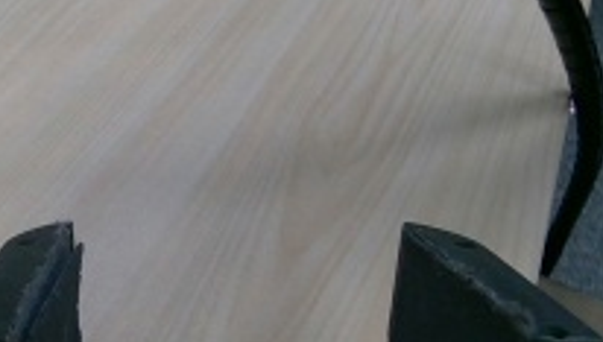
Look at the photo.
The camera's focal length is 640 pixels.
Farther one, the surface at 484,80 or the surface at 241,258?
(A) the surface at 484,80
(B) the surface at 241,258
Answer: (A) the surface at 484,80
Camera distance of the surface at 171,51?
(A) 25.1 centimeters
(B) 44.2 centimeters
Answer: (A) 25.1 centimeters
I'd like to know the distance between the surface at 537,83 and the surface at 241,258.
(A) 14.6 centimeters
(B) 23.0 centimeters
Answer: (A) 14.6 centimeters
